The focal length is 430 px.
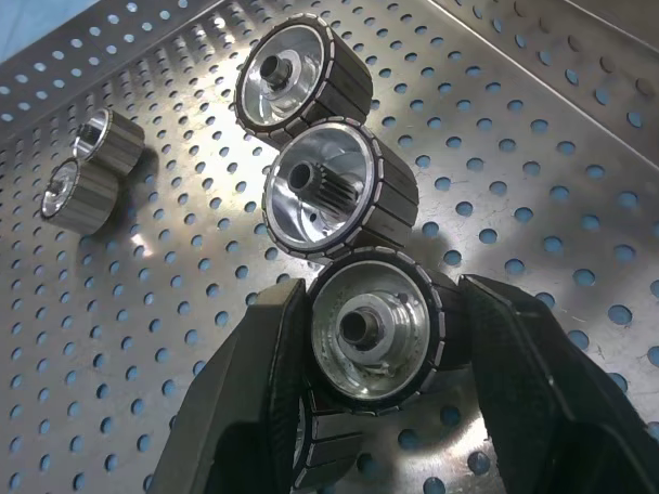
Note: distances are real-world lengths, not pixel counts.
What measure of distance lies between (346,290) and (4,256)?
227mm

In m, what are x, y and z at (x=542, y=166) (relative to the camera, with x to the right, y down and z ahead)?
(0.073, -0.028, 0.144)

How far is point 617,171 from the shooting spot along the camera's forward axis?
0.437ft

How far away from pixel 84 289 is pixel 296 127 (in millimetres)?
139

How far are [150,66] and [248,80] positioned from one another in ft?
0.539

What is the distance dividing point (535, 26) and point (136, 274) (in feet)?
0.636

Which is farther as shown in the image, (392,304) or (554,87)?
(554,87)

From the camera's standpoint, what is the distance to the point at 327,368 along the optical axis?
0.104m

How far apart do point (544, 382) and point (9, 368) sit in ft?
0.738

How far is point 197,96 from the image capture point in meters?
0.245

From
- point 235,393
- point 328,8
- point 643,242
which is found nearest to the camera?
point 235,393

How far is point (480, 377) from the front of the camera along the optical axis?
0.096m

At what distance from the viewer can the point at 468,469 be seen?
11.4cm

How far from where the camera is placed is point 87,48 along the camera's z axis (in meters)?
0.294

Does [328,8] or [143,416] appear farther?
[328,8]

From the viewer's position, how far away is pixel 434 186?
158mm

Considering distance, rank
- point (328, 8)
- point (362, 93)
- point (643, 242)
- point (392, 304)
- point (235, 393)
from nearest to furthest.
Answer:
point (235, 393) < point (392, 304) < point (643, 242) < point (362, 93) < point (328, 8)

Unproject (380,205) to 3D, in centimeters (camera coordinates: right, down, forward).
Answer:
(1.3, -1.1, 11.0)

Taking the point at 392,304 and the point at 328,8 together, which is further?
the point at 328,8

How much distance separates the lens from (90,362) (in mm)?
179

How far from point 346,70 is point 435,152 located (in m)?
0.050

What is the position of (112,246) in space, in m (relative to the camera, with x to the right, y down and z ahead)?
(-0.108, 0.000, 0.211)

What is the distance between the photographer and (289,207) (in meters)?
0.126
